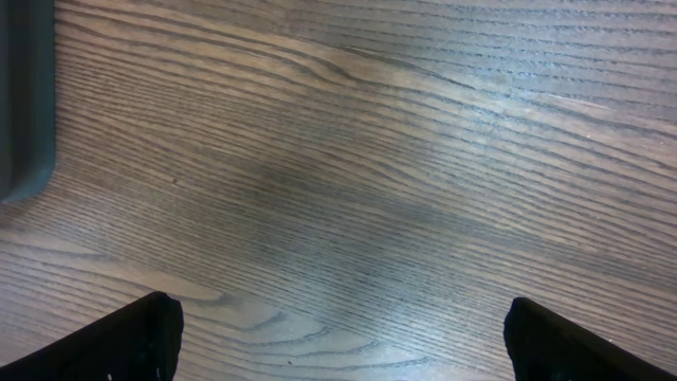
From the lens, the point at <627, 346> is about 0.191 meters away.
From the lens, the point at <570, 54> is about 0.167 meters away.
From the lens, the point at <652, 268> is about 0.181 meters away.
From the lens, the point at <583, 124> is about 0.172 meters away.
From the lens, the point at <230, 306> is about 0.226 meters away.
